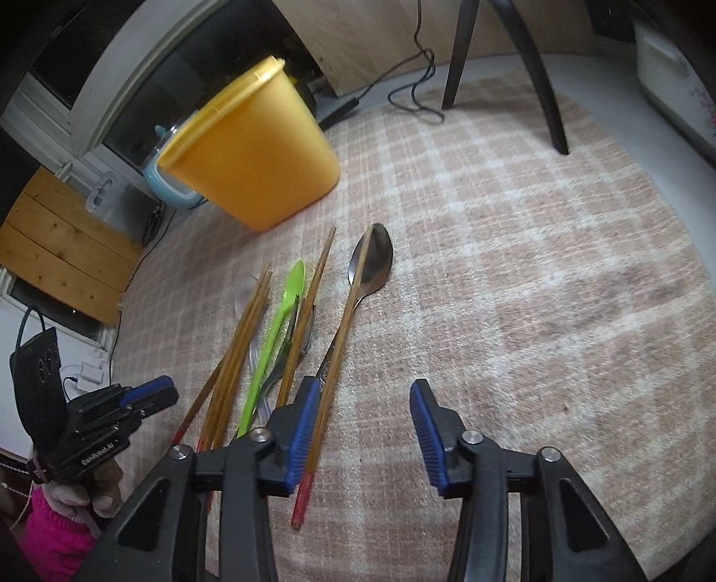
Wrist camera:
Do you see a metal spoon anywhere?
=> Yes.
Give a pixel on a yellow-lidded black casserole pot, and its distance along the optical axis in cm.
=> I don't see the yellow-lidded black casserole pot anywhere in the frame.
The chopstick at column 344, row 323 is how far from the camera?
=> 17.9 centimeters.
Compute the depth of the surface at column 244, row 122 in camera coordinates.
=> 16.2 centimeters.
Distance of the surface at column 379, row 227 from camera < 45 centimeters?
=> Yes.
